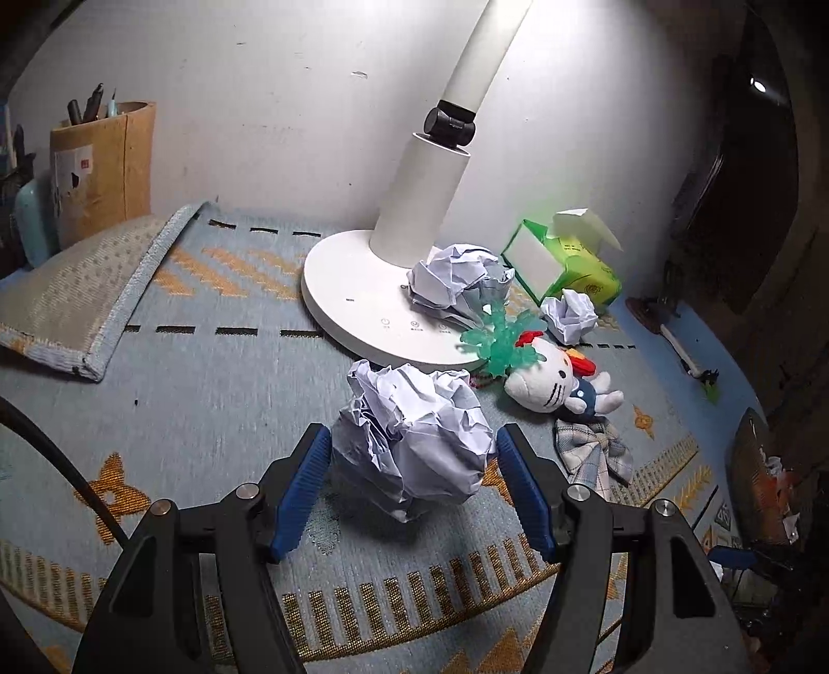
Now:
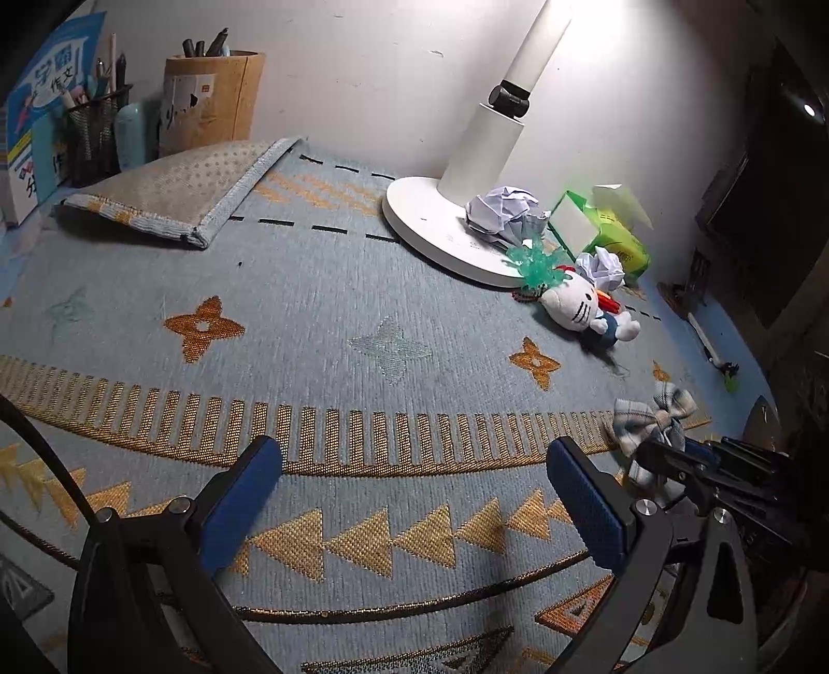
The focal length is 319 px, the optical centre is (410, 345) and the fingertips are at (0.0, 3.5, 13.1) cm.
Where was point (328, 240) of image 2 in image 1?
[234, 348]
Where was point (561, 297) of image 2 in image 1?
[530, 385]
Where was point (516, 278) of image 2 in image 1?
[474, 362]
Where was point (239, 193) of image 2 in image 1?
[133, 293]
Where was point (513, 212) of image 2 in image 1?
[466, 280]
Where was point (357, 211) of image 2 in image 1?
[272, 295]
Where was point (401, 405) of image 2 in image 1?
[340, 577]
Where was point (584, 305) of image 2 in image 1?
[558, 387]
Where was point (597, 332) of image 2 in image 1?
[574, 413]
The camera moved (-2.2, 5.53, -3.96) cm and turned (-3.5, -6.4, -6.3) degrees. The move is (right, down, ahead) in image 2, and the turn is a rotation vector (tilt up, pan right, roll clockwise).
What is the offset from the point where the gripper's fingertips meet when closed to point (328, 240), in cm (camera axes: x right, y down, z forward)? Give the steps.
Match in image 1: (234, 348)
Lens distortion: too large to triangulate
Depth by eye ≈ 20.6 cm
Right of the camera ≈ -5.7 cm
Down from the camera ≈ -7.2 cm
Offset = (right, down, depth) − fingertips = (-5.7, -7.2, 20.6) − (0.0, 3.5, 13.1) = (-5.7, -10.7, 7.5) cm
Is that point where the fingertips would close? no
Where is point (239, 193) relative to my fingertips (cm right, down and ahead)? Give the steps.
Match in image 1: (133, 293)
Lens distortion: too large to triangulate
Depth by eye ≈ 19.6 cm
Right of the camera ≈ -13.0 cm
Down from the camera ≈ -11.5 cm
Offset = (right, down, depth) − fingertips = (-13.0, -11.5, 19.6) − (0.0, 3.5, 13.1) = (-13.0, -15.0, 6.5) cm
Is that point where the fingertips would close? no
